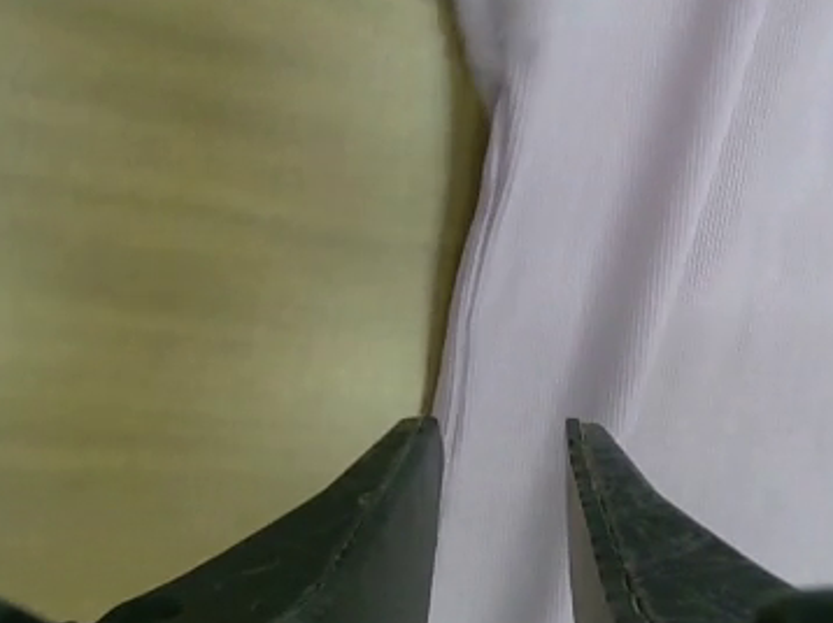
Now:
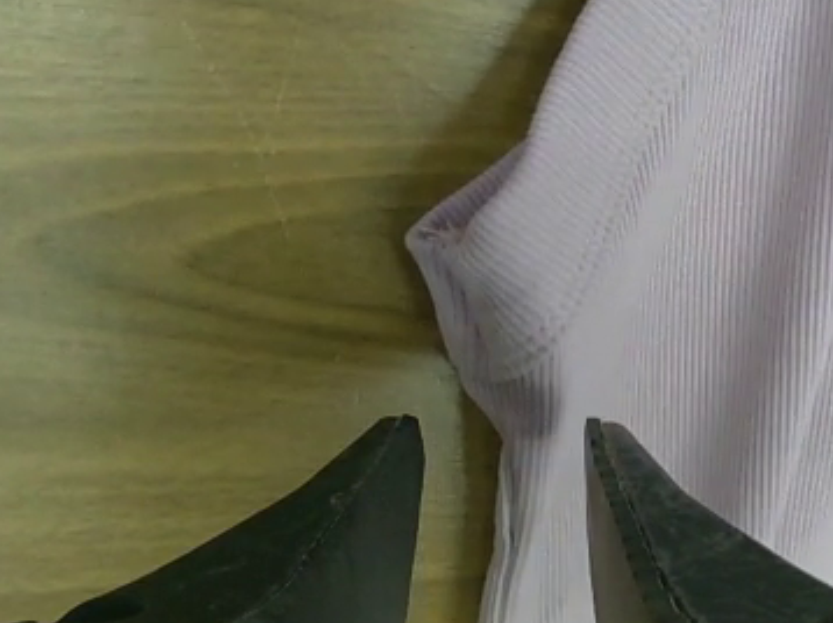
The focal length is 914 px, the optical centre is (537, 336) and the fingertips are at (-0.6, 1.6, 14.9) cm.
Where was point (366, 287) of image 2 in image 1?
out of view
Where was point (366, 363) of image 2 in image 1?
[393, 30]
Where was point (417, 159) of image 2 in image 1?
out of view
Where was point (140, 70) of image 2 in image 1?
out of view
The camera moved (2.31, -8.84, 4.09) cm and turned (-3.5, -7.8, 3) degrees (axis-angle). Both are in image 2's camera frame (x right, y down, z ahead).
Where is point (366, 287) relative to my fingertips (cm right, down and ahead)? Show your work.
In image 1: out of view, so can't triangulate
Estimated depth ≈ 16.5 cm
Right of the camera = (x − centre x) × depth ÷ focal length = (366 − 537) × 16.5 ÷ 914 = -3.1 cm
Down from the camera = (y − centre y) × depth ÷ focal length = (287 − 336) × 16.5 ÷ 914 = -0.9 cm
From the fingertips = (right, down, depth) − fingertips = (-3.1, -0.9, 16.5) − (-0.6, 1.6, 14.9) = (-2.5, -2.5, 1.6) cm
Between the fingers? no
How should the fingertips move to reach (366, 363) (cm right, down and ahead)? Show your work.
In image 1: (393, 30)
Lens distortion: small
Without the rotation = (393, 30) rotated by (3.5, 7.8, -3) degrees = (499, -24)
Disparity in y = -24 − 363 = -387 px
Pixels from centre = -24 − 336 = -360 px
Depth = (focal length × move down − pixels from centre × move ahead) ÷ disparity = (914 × (-8.84) − (-360) × 4.09) ÷ (-387) = (-8079.76 − (-1472.4)) ÷ (-387) = -6607.36 ÷ (-387) = 17.1 cm
Right of the camera = (x − centre x) × depth ÷ focal length = (366 − 537) × 17.1 ÷ 914 = -3.2 cm
Down from the camera = (y − centre y) × depth ÷ focal length = (363 − 336) × 17.1 ÷ 914 = 0.5 cm
From the fingertips = (right, down, depth) − fingertips = (-3.2, 0.5, 17.1) − (-0.6, 1.6, 14.9) = (-2.6, -1.1, 2.2) cm
Between the fingers? no
